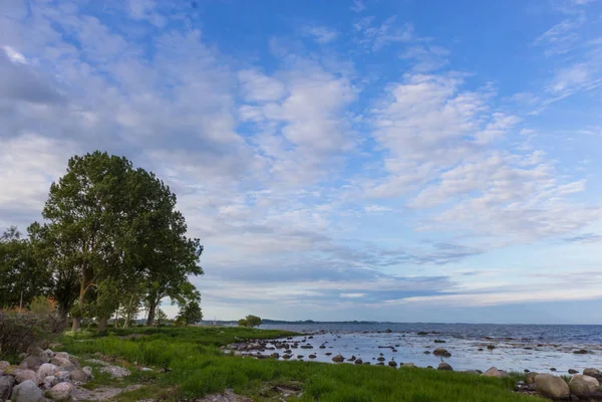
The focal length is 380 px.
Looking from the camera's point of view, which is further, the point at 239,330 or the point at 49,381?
the point at 239,330

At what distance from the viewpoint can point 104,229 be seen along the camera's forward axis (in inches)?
1500

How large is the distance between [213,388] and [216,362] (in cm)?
426

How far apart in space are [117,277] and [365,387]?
3367cm

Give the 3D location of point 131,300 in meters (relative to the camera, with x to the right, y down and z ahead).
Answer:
(-27.17, 16.04, 60.62)

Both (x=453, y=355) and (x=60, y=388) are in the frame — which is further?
(x=453, y=355)

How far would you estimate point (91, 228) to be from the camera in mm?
37938

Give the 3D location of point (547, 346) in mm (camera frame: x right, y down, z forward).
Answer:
(35971, 21172, 55094)

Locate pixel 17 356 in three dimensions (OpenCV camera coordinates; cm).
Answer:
(-1060, 580, 1411)

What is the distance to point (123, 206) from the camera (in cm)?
3878

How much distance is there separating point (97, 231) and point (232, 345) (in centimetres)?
1982

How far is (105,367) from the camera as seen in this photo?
15875 millimetres

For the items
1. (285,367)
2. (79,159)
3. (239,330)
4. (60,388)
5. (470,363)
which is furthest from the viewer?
(239,330)

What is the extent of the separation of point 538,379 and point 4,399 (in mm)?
20611

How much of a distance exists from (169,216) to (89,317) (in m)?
12.5

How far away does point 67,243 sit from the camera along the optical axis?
130 feet

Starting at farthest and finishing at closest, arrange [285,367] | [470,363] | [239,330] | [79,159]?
1. [239,330]
2. [79,159]
3. [470,363]
4. [285,367]

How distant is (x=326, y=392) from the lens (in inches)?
501

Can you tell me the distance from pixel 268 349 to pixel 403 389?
31304 millimetres

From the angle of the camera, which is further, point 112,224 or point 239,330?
point 239,330

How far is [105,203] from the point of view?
38.5 meters

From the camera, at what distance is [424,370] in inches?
823

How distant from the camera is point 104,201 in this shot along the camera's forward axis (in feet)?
126
